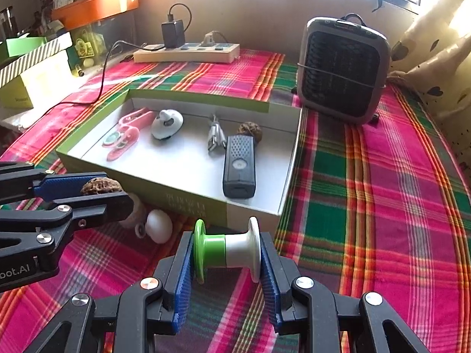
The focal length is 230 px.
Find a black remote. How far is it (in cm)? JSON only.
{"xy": [239, 169], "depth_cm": 19.4}
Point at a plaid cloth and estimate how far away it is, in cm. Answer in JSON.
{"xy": [380, 214], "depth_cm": 18.3}
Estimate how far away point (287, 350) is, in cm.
11.8
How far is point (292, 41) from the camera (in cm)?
49.4
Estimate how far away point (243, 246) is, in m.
0.105
